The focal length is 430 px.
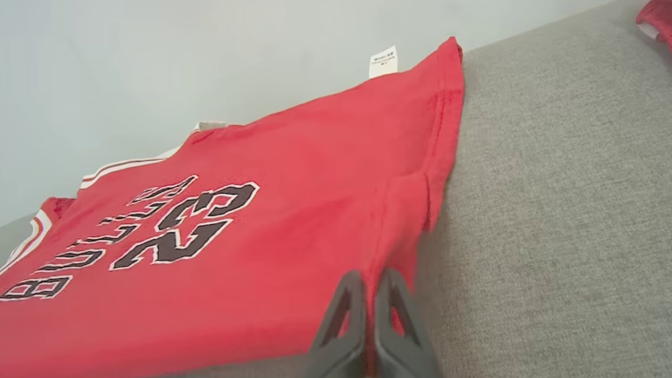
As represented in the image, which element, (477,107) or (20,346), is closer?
(20,346)

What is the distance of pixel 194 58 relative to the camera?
0.60m

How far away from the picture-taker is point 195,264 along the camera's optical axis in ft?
0.74

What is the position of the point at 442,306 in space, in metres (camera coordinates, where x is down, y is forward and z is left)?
(0.048, 0.168, -0.044)

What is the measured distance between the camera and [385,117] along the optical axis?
0.29 metres

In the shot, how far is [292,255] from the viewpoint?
0.662 feet

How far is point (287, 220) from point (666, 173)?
18.0 centimetres

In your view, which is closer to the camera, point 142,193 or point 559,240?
point 559,240

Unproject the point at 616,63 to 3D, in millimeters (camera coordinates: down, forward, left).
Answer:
(-79, 262, -173)

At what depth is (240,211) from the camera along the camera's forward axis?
262mm

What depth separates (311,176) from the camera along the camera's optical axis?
264mm

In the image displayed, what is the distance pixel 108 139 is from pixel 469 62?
21.48 inches

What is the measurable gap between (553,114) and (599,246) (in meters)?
0.11

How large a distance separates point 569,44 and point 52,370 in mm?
364

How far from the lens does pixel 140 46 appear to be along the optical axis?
605 millimetres

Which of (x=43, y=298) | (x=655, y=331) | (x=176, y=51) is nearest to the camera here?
(x=655, y=331)

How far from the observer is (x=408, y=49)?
0.56m

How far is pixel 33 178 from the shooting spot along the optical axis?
738 millimetres

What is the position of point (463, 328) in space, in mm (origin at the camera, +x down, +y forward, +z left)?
(54, 156, -49)

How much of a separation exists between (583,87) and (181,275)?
250 mm

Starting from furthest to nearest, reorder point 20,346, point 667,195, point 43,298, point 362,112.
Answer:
point 362,112
point 43,298
point 20,346
point 667,195

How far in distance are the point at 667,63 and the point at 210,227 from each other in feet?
0.92

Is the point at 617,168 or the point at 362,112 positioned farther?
the point at 362,112
